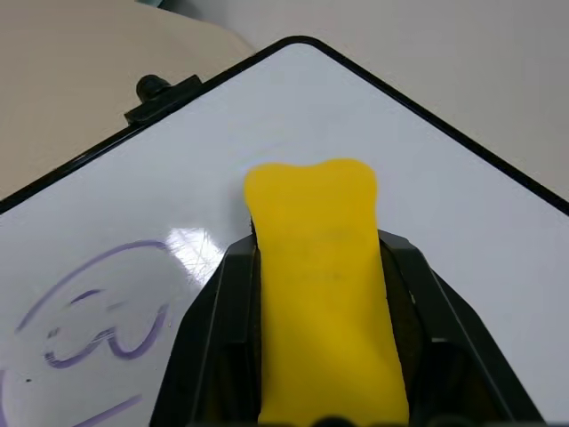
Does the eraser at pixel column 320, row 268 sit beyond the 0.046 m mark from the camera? yes
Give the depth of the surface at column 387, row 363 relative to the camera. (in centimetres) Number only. 7.5
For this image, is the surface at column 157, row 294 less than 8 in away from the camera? yes
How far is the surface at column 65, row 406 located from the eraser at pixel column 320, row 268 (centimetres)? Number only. 7.4
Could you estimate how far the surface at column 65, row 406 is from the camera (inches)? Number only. 3.5
